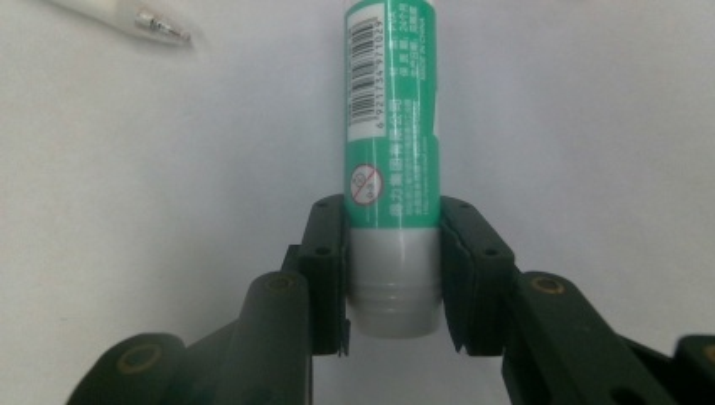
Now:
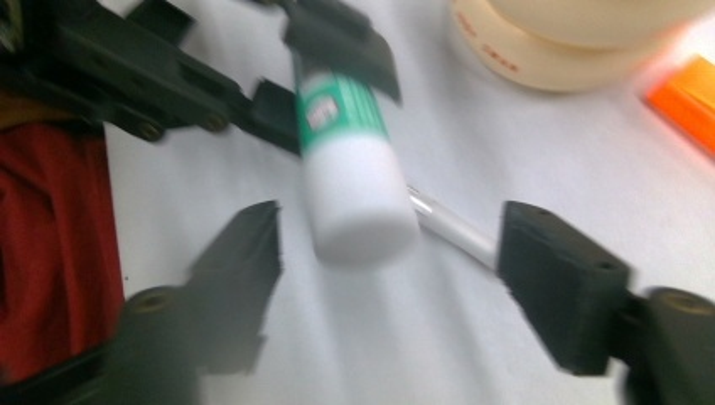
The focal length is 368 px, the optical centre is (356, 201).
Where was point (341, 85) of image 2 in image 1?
moved
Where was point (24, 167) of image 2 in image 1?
out of view
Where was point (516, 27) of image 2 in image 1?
out of view
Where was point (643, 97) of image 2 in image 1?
out of view
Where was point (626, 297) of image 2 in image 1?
on the gripper
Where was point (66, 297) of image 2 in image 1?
out of view
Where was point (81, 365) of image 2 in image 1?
on the gripper
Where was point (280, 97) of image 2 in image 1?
moved
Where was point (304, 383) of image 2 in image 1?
out of view
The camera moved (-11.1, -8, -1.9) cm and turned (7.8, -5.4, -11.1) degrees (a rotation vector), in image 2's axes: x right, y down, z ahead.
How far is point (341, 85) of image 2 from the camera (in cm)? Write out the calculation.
In image 1: it moved, so can't triangulate
Depth ≈ 10.3 cm
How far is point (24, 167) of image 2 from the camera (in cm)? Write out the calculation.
In image 1: out of view, so can't triangulate
Depth ≈ 26.4 cm
